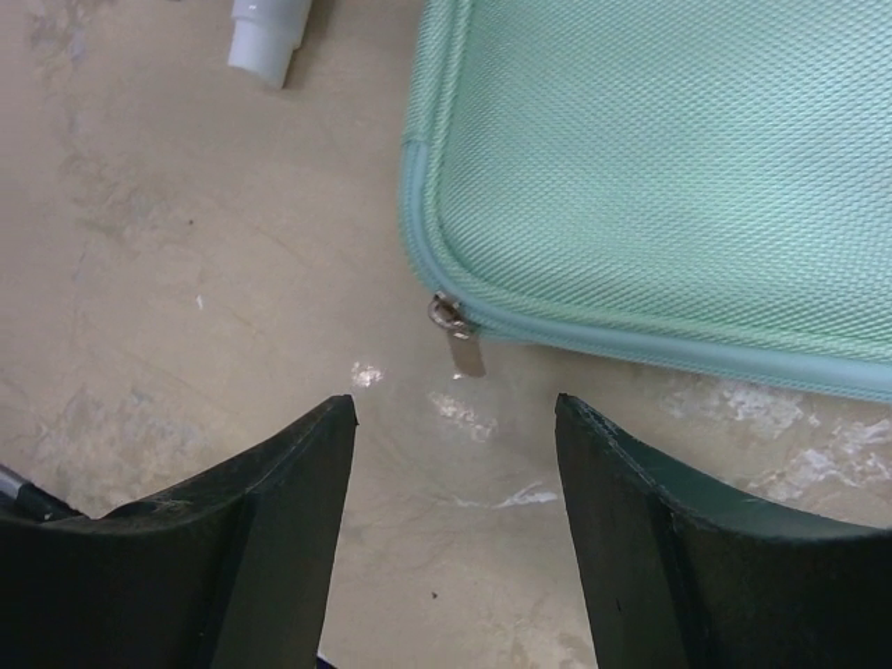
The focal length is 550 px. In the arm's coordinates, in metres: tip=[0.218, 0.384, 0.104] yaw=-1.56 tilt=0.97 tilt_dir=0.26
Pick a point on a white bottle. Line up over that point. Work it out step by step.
White bottle: pixel (271, 27)
Where the gripper would land: (525, 395)
Error right in the picture ≈ -0.104 m
Error up in the picture ≈ 0.162 m
Picture right, in the arm's axes = (cos(yaw), sin(yaw)) = (cos(-1.56), sin(-1.56)) = (0.011, -1.000)
Picture up, in the arm's axes = (-sin(yaw), cos(yaw)) = (1.000, 0.011)
Move = error right × picture right + error up × picture up = -0.104 × (0.011, -1.000) + 0.162 × (1.000, 0.011) = (0.161, 0.106) m
Goal = tip + move = (0.218, 0.384) + (0.161, 0.106) = (0.379, 0.490) m
Distance to move = √(0.161² + 0.106²) = 0.193 m
Lined up before moving (within 0.02 m)? 0.193 ≥ 0.02, so no
